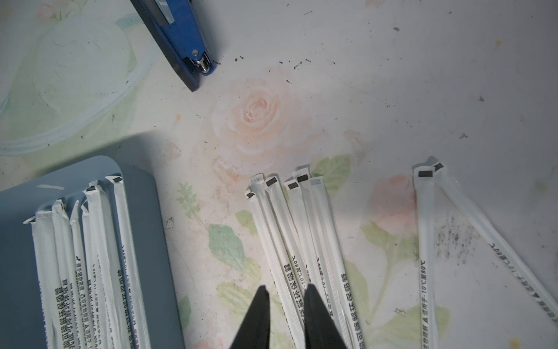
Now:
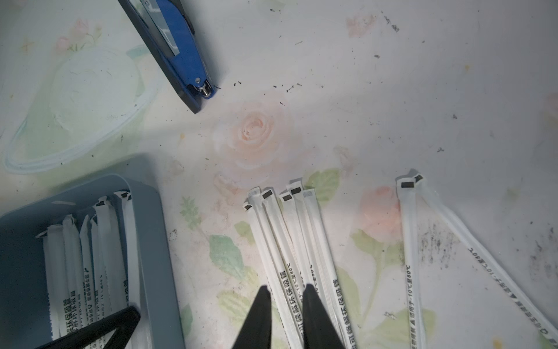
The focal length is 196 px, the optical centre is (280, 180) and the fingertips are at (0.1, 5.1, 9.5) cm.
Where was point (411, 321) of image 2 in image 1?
[424, 319]
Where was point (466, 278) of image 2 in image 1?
[485, 275]
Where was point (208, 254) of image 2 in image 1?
[207, 244]
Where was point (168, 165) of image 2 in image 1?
[164, 148]
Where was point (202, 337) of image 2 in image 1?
[201, 330]
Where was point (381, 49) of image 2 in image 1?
[401, 21]
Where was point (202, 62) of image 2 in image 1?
[200, 33]
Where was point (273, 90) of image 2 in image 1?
[279, 67]
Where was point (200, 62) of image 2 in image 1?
[197, 32]
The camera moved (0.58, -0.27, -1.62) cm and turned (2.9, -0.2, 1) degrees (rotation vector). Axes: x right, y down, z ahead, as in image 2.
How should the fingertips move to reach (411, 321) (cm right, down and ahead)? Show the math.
Same point in image 1: (424, 319)
Lens distortion: small
Corrected for the turn = (424, 319) rotated by (-2.9, 0.2, -1) degrees = (433, 332)
Disparity in x = 433 - 411 = 22 px
Pixels from centre = 433 - 280 = 153 px
Depth = (focal length * move right - pixels from centre * move ahead) / disparity = (196 * 0.58 - 153 * (-1.62)) / 22 = (113.68 - (-247.86)) / 22 = 361.54 / 22 = 16.4 cm
Right of the camera ≈ 10.9 cm
Down from the camera ≈ 11.0 cm
Offset = (right, down, depth) - fingertips = (10.9, 11.0, 16.4) - (0.1, 5.1, 9.5) = (10.8, 5.9, 6.9) cm
Between the fingers? no
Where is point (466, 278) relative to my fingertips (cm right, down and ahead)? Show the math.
Same point in image 1: (485, 275)
Lens distortion: small
Corrected for the turn = (485, 275) rotated by (-2.9, 0.2, -1) degrees = (494, 284)
Disparity in x = 494 - 466 = 28 px
Pixels from centre = 494 - 280 = 214 px
Depth = (focal length * move right - pixels from centre * move ahead) / disparity = (196 * 0.58 - 214 * (-1.62)) / 28 = (113.68 - (-346.68)) / 28 = 460.36 / 28 = 16.4 cm
Right of the camera ≈ 15.6 cm
Down from the camera ≈ 7.7 cm
Offset = (right, down, depth) - fingertips = (15.6, 7.7, 16.4) - (0.1, 5.1, 9.5) = (15.5, 2.6, 6.9) cm
Between the fingers? no
